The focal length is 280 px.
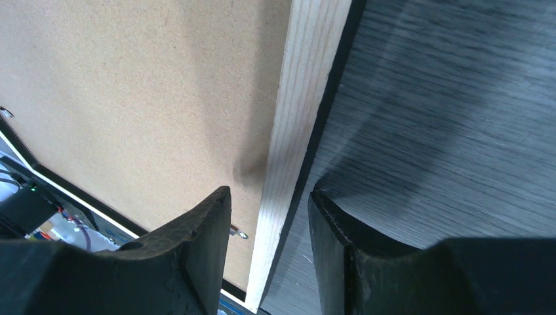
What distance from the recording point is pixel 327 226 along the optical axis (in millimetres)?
97

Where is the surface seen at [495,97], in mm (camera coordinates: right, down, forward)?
(63, -18, 80)

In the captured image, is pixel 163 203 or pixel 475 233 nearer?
pixel 475 233

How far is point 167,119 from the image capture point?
0.483 ft

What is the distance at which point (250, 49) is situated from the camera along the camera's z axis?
0.10 m

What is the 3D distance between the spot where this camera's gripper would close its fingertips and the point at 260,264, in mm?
71

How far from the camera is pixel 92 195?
0.33 m

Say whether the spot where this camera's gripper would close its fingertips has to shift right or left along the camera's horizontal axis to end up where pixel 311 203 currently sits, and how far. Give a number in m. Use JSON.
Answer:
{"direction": "right", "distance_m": 0.020}

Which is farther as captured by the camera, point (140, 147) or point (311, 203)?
point (140, 147)

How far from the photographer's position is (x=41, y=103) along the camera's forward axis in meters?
0.22

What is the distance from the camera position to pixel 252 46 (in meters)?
0.10

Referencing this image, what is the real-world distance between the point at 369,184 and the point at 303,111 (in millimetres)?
53

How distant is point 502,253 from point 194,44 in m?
0.11

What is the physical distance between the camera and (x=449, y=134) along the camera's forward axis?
93 mm

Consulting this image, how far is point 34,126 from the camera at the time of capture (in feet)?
0.87

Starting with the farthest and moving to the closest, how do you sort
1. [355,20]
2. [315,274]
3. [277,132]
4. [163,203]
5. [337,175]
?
[163,203], [315,274], [337,175], [277,132], [355,20]

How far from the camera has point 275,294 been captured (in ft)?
0.93

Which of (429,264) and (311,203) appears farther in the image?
(311,203)

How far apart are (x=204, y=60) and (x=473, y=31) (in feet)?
0.28

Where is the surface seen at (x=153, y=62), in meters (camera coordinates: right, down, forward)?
(-0.053, -0.043, 0.123)

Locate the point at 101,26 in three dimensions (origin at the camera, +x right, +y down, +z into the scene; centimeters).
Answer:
(-7.7, -6.0, 12.5)

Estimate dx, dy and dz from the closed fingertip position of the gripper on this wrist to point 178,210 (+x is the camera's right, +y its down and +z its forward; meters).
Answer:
(-0.074, 0.022, 0.077)

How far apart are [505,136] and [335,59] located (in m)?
0.06

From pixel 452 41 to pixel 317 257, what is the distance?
0.295ft

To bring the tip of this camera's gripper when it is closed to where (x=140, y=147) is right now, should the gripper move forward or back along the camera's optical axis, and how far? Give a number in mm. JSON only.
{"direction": "forward", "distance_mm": 34}

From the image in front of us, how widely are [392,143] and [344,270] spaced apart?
0.05 metres

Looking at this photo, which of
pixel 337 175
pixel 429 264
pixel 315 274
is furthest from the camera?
pixel 315 274
